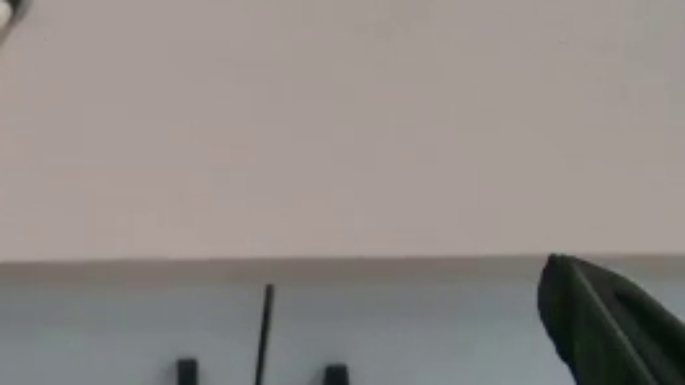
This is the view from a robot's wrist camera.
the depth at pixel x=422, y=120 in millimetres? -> The distance from the camera to pixel x=422, y=120 is 462 millimetres.
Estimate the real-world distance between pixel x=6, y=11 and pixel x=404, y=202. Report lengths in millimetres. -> The actual distance between pixel x=6, y=11 and pixel x=404, y=202 is close to 248 millimetres.
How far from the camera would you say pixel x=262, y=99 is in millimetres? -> Pixel x=262, y=99 has a depth from the camera of 458 millimetres.
